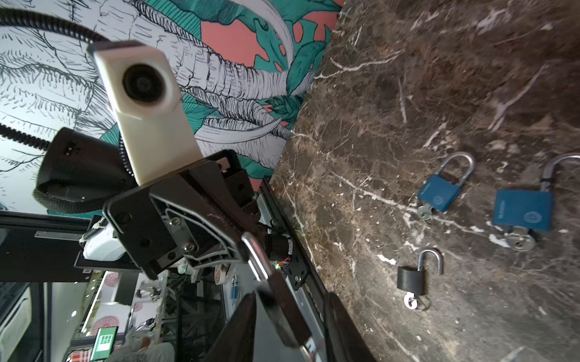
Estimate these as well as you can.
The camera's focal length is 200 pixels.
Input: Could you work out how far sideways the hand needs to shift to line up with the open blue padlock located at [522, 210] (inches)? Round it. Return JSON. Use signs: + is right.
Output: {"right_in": 9}
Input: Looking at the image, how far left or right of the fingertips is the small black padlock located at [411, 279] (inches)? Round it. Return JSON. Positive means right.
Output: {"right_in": 7}
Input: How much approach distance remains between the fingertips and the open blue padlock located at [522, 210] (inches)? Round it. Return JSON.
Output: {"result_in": 4}
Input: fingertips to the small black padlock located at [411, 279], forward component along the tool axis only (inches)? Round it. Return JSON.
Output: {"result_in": 5}
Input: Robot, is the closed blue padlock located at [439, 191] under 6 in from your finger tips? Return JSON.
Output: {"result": false}
